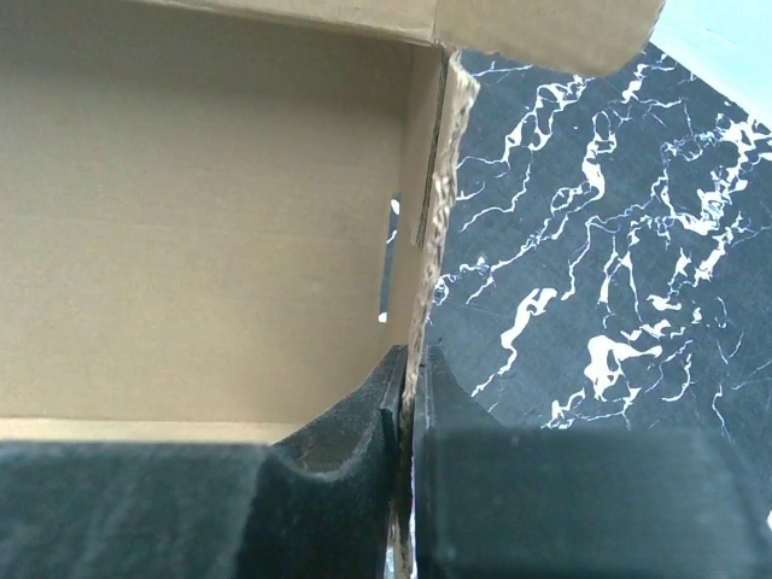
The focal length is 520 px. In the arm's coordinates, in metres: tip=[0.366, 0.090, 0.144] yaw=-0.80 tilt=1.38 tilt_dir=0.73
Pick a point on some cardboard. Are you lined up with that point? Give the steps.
Cardboard: pixel (138, 334)
Going straight down, the gripper lands at: (365, 452)
Error right in the image ≈ -0.092 m
Error up in the image ≈ 0.024 m
Image right, in the arm's axes = (cos(yaw), sin(yaw)) = (cos(-0.80), sin(-0.80)) = (0.697, -0.717)
Image up, in the arm's axes = (-sin(yaw), cos(yaw)) = (0.717, 0.697)
Move = error right × image right + error up × image up = -0.092 × (0.697, -0.717) + 0.024 × (0.717, 0.697) = (-0.047, 0.083) m
Target = tip + move = (0.366, 0.090) + (-0.047, 0.083) = (0.319, 0.173) m
Distance to move = √((-0.047)² + 0.083²) = 0.095 m
Lined up (within 0.02 m)? 0.095 ≥ 0.02, so no
